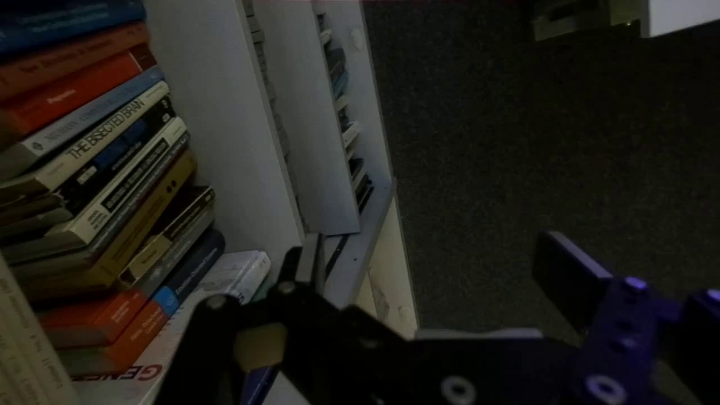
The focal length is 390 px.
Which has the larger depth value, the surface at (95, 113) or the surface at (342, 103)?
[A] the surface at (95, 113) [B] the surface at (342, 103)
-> [B] the surface at (342, 103)
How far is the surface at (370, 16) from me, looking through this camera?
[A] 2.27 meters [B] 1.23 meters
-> [B] 1.23 meters
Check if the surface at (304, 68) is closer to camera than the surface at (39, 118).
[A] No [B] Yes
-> [A] No
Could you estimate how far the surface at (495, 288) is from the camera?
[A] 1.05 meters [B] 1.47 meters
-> [B] 1.47 meters
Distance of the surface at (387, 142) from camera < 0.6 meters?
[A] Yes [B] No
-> [B] No
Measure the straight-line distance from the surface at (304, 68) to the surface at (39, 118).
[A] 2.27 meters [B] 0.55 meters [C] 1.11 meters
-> [B] 0.55 meters
